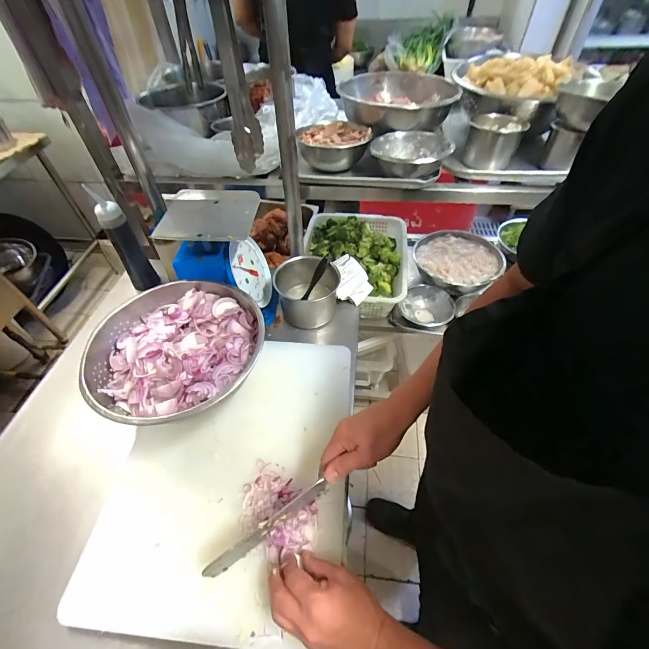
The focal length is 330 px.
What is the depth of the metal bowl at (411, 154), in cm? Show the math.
Edge pixels: (368, 148), (455, 148)
Real size ≈ 18.2 cm
Apparent size = 455 - 368 = 87 px
Depth = focal length × real size / apparent size = 330 × 18.2 / 87 = 69.0 cm
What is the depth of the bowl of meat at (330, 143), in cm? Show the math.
Edge pixels: (296, 138), (372, 138)
Real size ≈ 17.1 cm
Apparent size = 372 - 296 = 76 px
Depth = focal length × real size / apparent size = 330 × 17.1 / 76 = 74.3 cm
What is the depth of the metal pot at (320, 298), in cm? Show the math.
Edge pixels: (307, 255), (307, 330)
Real size ≈ 16.4 cm
Apparent size = 330 - 255 = 75 px
Depth = focal length × real size / apparent size = 330 × 16.4 / 75 = 72.2 cm
